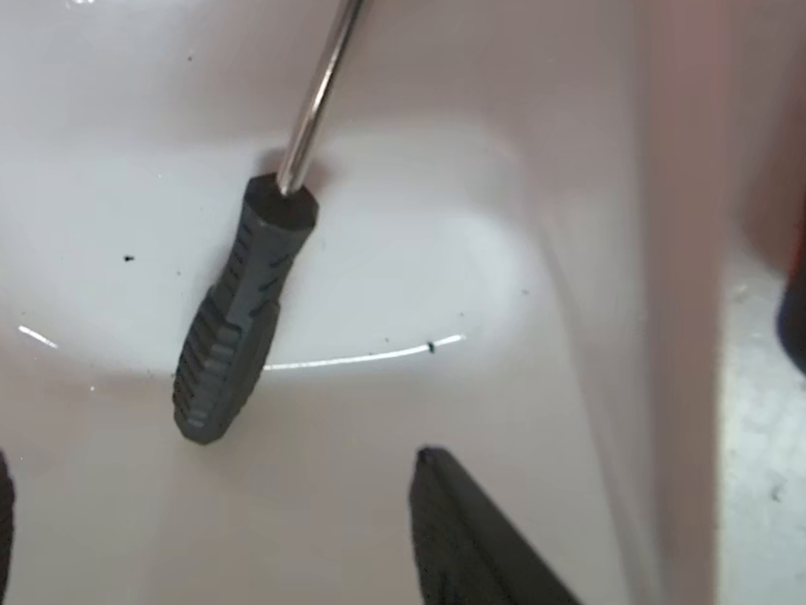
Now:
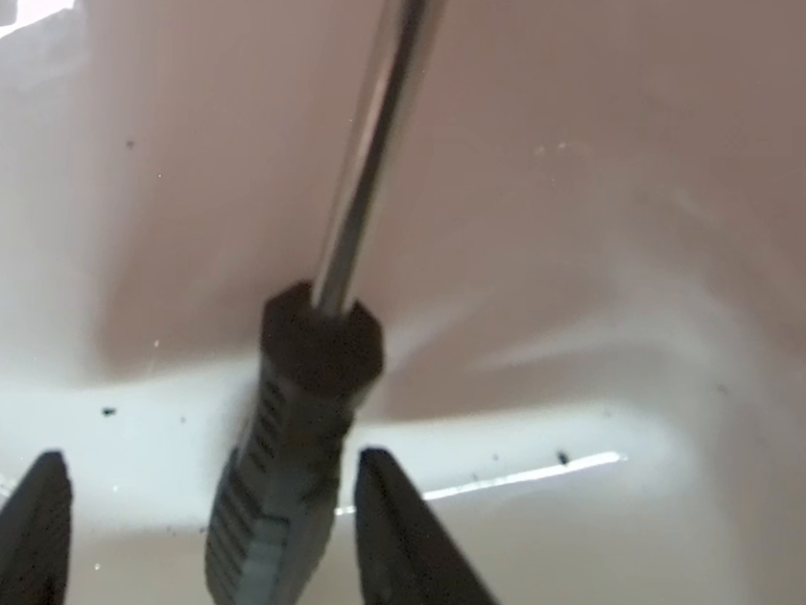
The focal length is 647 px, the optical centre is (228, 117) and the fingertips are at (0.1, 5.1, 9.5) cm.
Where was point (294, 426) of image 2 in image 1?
[256, 253]
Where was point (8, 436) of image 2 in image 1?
[51, 271]
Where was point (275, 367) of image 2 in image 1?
[252, 213]
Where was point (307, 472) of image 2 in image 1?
[258, 292]
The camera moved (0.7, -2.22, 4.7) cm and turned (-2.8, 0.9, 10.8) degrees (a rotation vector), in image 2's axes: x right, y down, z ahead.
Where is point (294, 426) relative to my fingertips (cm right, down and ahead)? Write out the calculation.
In image 1: (256, 253)
Lens distortion: small
Corrected for the turn = (256, 253) rotated by (2.8, -0.9, -10.8) degrees = (267, 214)
Parallax in y = 214 − 426 = -212 px
Pixels from centre = 214 − 117 = 97 px
Depth = (focal length × move down − pixels from centre × move ahead) / parallax = (647 × (-2.22) − 97 × 4.7) / (-212) = (-1436.34 − 455.9) / (-212) = -1892.24 / (-212) = 8.9 cm
Right of the camera ≈ 0.9 cm
Down from the camera ≈ 4.0 cm
From the fingertips = (right, down, depth) − fingertips = (0.9, 4.0, 8.9) − (0.1, 5.1, 9.5) = (0.8, -1.1, -0.6) cm
If I closed now, would that point be between the fingertips? maybe
